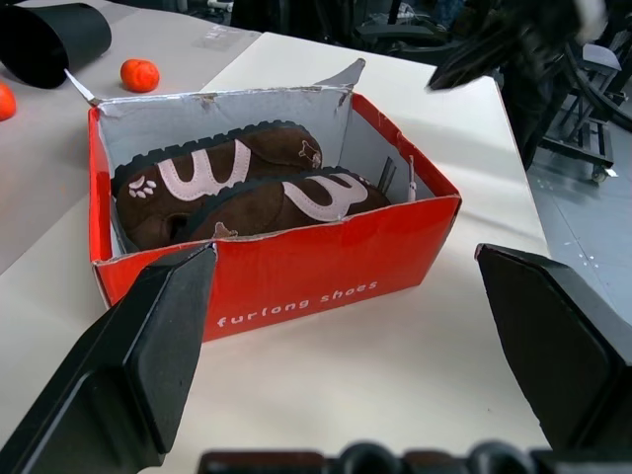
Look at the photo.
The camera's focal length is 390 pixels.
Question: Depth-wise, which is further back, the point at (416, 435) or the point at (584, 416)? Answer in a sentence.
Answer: The more distant is the point at (416, 435).

